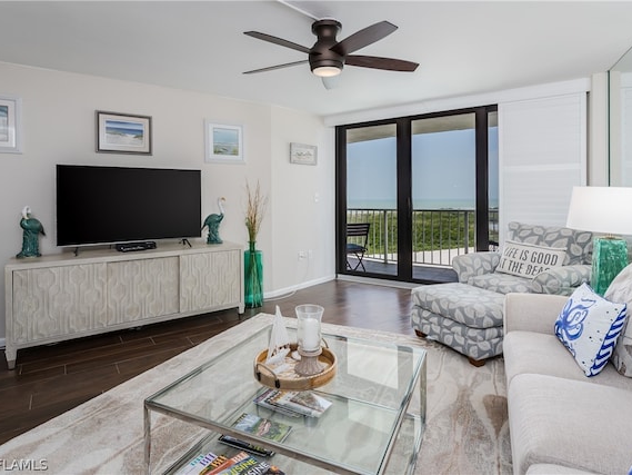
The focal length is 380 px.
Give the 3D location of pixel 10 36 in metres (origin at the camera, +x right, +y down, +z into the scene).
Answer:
(-2.10, -1.38, 2.65)

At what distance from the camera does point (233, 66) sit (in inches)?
128

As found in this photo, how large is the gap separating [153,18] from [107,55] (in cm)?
83

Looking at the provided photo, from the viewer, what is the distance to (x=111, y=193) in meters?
3.35

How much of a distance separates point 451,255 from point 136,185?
168 inches

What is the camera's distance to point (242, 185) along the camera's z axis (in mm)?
4419

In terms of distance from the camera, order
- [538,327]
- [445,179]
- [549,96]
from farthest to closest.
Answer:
[445,179] > [549,96] > [538,327]

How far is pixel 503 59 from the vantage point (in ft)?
10.2

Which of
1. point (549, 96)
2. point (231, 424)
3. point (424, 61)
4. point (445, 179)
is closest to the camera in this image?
point (231, 424)

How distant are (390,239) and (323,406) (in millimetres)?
4614

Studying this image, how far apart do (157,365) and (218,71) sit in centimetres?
248

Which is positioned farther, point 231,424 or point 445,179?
point 445,179

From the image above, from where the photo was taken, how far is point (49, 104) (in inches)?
129

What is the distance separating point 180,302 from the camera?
3498 mm

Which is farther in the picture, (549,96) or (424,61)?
(549,96)

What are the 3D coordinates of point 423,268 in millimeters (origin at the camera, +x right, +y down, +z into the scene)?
(1638, 472, 5718)

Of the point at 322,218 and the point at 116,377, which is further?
the point at 322,218

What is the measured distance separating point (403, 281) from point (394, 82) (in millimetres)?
2488

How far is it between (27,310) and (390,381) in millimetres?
2642

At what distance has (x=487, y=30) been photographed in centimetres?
256

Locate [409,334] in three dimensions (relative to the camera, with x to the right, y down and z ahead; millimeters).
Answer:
(794, 821, 3203)

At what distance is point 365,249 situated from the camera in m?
5.66

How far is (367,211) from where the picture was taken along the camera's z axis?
5.82 meters
